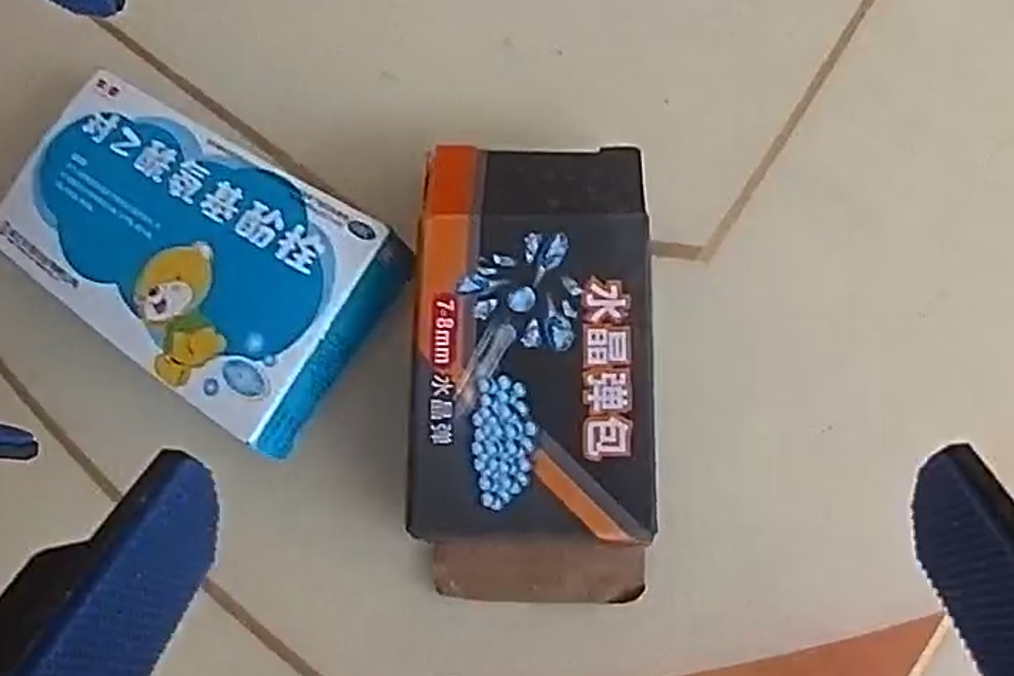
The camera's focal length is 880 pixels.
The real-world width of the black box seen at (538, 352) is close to five centimetres.
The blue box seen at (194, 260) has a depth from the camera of twenty centimetres.
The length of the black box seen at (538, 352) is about ten centimetres.
